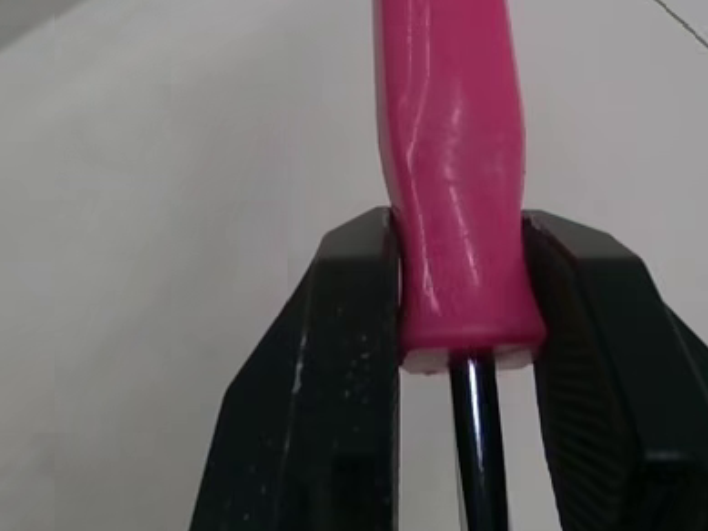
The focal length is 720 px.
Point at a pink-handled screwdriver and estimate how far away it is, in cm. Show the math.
Pixel: (446, 71)
Edge pixels: (397, 226), (518, 214)
Apparent size = √((518 − 397)² + (226 − 214)²) = 122 px
True size ≈ 1.6 cm
Distance from the camera = focal length × true size / apparent size = 720 × 1.6 / 122 = 9.4 cm
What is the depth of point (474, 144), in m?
0.097
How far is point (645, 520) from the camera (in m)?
0.063
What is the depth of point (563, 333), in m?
0.078
